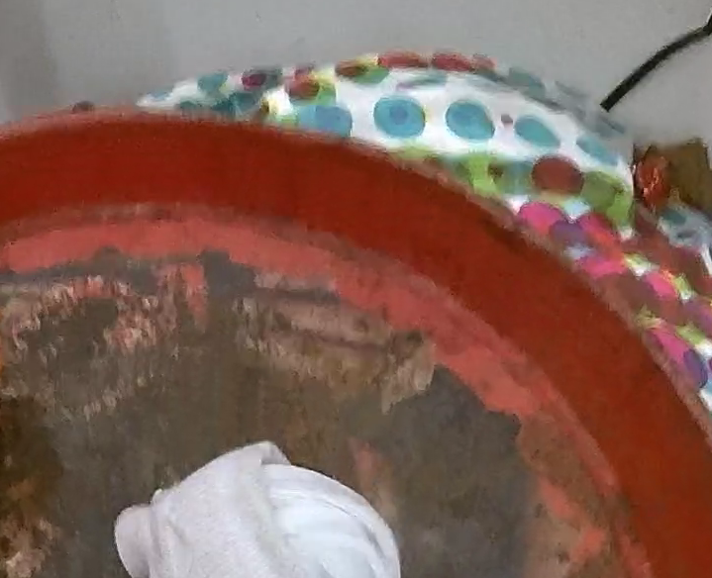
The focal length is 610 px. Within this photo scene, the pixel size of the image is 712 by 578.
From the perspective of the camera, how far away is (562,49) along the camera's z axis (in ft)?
1.19

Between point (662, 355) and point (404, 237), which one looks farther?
point (404, 237)

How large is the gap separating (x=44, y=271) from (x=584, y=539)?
0.20 meters

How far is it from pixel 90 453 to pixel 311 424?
0.06 meters

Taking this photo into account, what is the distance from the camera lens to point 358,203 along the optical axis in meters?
0.22

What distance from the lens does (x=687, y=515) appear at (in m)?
0.14

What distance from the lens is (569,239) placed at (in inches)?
10.40

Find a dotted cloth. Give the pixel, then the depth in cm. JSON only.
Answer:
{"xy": [484, 119], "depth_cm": 29.2}

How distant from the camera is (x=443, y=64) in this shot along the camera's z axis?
0.33m

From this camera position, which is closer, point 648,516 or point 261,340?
point 648,516

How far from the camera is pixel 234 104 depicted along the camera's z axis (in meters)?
0.46

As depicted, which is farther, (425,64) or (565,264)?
(425,64)

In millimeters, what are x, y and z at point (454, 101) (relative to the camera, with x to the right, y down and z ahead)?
(49, -94, 292)

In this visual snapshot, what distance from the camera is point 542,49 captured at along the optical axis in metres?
0.37

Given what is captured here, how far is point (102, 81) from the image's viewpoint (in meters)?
0.60

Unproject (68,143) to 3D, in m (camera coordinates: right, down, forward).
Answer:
(-0.101, -0.058, 0.203)

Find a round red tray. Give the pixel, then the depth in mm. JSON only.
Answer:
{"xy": [653, 386], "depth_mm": 164}

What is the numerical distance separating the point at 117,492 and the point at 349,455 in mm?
63

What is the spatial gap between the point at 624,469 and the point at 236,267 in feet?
0.47
